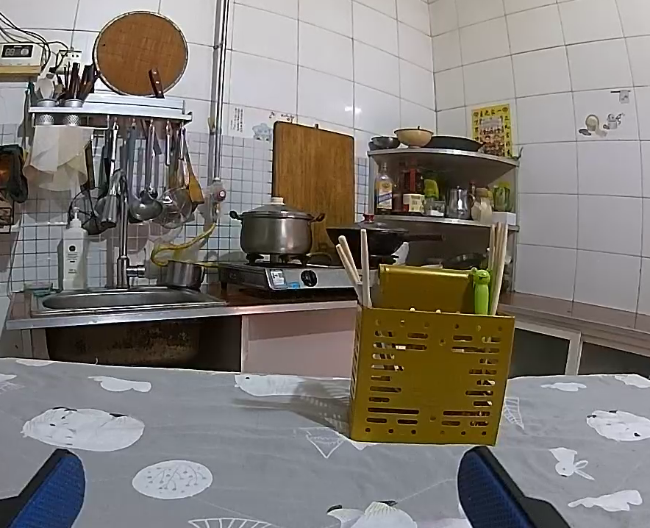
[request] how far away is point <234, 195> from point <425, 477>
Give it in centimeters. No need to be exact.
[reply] Close to 157 cm.
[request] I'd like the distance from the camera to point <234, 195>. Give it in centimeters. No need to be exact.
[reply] Approximately 177 cm.
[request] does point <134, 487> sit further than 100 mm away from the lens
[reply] Yes.
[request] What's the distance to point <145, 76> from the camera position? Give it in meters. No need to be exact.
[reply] Around 1.51 m.
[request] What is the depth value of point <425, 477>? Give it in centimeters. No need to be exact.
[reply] Point <425, 477> sits about 34 cm away.
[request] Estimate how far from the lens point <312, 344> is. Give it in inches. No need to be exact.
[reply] Maybe 55 in.
